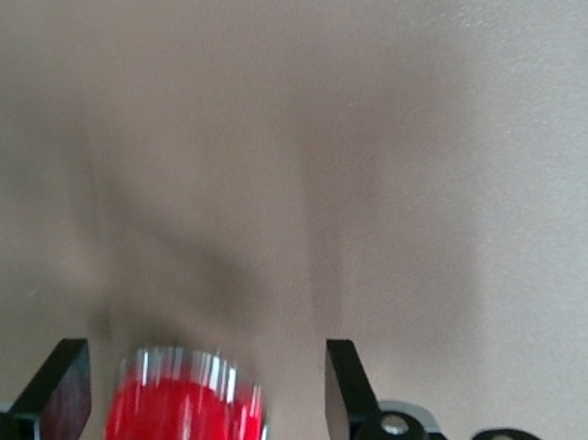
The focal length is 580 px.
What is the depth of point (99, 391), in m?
0.180
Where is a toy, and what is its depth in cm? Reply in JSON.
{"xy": [187, 428], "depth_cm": 16.0}
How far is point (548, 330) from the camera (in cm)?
14.5
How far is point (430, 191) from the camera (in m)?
0.147
